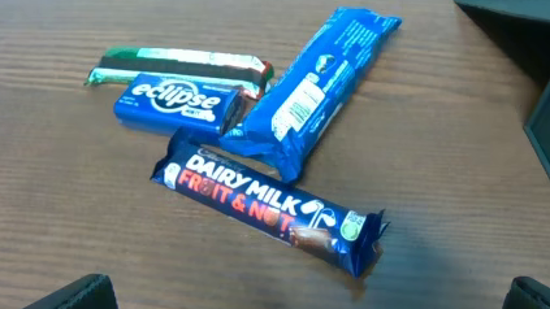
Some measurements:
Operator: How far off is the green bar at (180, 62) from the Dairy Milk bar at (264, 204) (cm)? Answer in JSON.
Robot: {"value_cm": 13.9}
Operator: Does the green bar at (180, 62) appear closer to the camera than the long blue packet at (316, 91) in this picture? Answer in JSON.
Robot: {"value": false}
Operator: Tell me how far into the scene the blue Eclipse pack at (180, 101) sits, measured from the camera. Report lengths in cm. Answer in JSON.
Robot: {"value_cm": 28.5}
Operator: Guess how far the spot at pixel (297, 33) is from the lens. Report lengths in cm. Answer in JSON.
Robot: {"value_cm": 36.9}
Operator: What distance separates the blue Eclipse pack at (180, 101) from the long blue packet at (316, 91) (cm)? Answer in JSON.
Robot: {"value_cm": 9.2}
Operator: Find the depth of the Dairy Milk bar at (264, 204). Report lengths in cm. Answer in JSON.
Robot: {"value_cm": 23.8}
